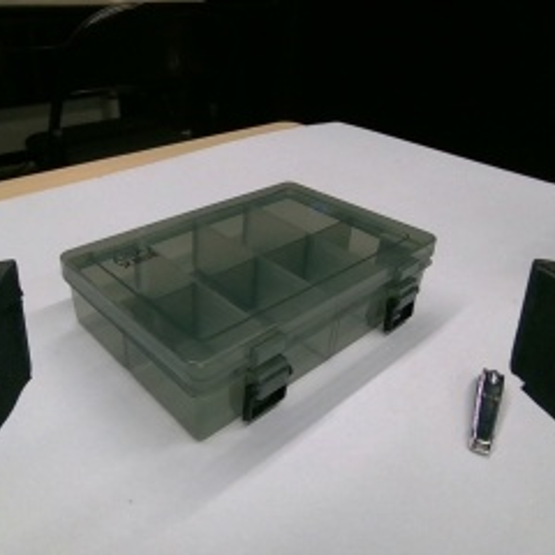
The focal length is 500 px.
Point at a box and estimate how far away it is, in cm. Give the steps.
Position in the image: (195, 299)
Edges: (112, 352), (432, 251)
Size in the image = √((432 - 112)² + (352 - 251)²) = 336 px
Actual size ≈ 20.4 cm
Depth = focal length · actual size / size in the image = 500 · 20.4 / 336 = 30.4 cm
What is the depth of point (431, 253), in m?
0.323
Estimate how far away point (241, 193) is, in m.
0.501
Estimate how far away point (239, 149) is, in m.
0.616
